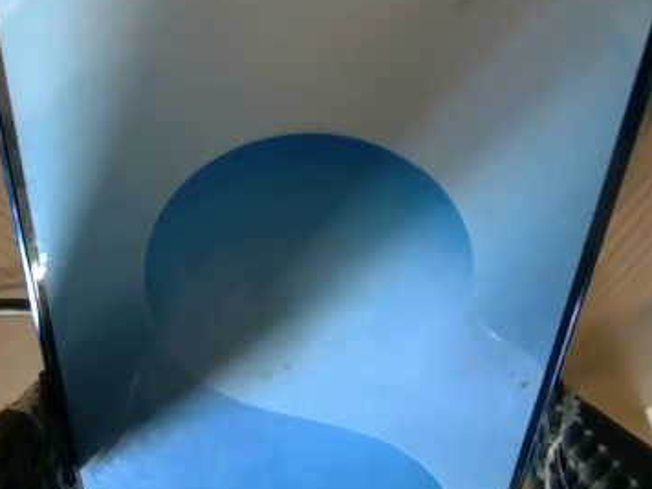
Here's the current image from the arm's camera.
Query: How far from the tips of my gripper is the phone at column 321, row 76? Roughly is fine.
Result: The fingertips are 6 cm from the phone.
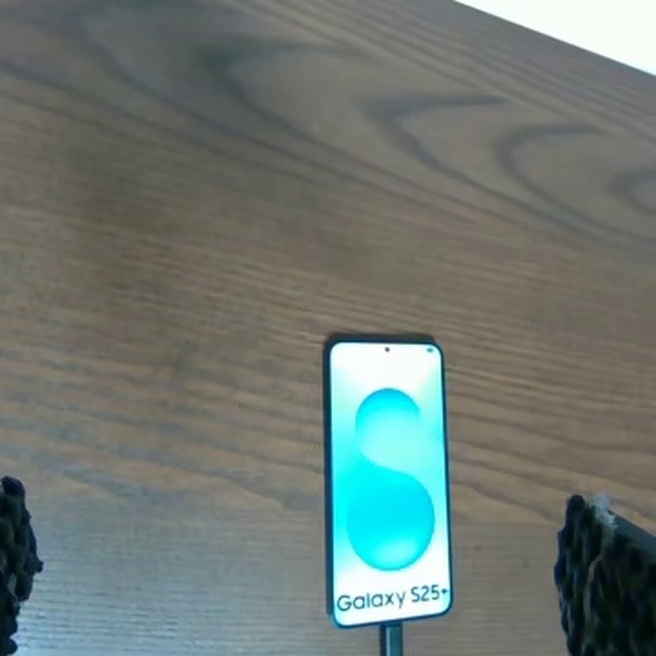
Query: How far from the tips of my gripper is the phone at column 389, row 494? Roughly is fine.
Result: The fingertips are 25 cm from the phone at column 389, row 494.
